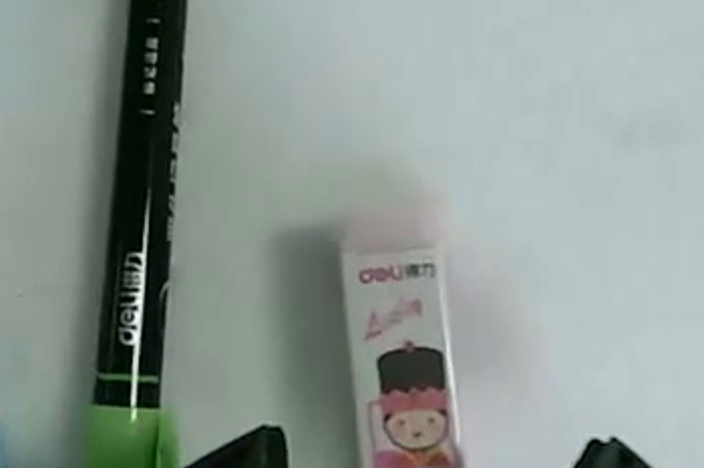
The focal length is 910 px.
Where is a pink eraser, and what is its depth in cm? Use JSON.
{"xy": [415, 376], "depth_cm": 16.5}
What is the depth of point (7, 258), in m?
0.20
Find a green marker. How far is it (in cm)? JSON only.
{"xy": [133, 448], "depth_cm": 17.4}
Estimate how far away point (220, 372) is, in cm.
19.0
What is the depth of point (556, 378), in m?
0.18
